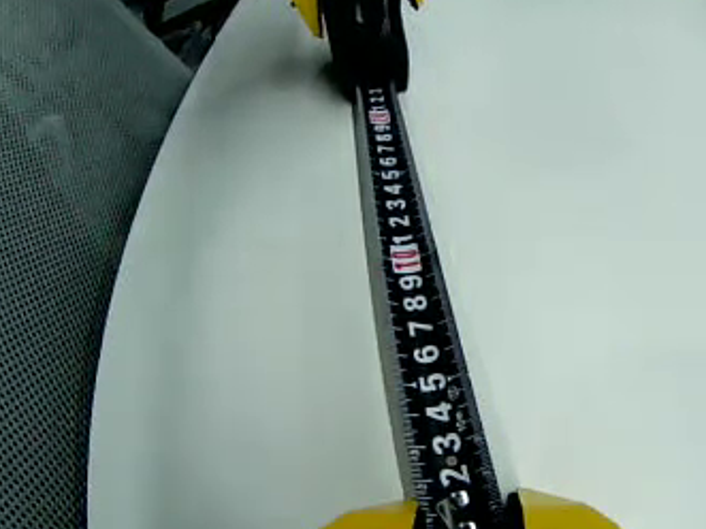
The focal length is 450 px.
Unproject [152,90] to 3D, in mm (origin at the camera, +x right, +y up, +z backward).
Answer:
(-178, 146, -342)

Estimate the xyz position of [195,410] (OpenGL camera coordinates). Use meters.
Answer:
(-0.063, -0.054, -0.162)

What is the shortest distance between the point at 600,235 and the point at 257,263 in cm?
14.7

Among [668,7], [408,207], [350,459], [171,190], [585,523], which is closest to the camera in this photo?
[585,523]

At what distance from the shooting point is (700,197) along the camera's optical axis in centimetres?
16.1

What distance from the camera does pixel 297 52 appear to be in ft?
1.11

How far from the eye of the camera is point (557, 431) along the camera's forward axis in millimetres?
123

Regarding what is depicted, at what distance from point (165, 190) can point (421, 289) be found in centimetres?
18.0

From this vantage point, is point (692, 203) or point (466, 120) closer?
point (692, 203)

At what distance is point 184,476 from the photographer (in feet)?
0.48

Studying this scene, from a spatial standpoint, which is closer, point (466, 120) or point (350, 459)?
point (350, 459)

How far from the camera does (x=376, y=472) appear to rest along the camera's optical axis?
0.432 feet

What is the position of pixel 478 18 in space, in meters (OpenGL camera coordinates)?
(0.090, 0.199, -0.315)

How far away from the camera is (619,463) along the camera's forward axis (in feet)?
0.36

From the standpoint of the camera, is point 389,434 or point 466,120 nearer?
point 389,434

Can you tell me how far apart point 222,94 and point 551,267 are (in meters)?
0.27

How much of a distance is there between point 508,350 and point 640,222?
0.277ft

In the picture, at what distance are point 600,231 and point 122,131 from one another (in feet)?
1.05

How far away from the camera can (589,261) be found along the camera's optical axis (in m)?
0.16

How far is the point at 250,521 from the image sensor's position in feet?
0.43

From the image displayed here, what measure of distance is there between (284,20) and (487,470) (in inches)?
16.95

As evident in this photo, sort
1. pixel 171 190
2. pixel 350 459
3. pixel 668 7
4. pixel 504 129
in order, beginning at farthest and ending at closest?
pixel 668 7
pixel 171 190
pixel 504 129
pixel 350 459

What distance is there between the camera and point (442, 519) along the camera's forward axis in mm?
109
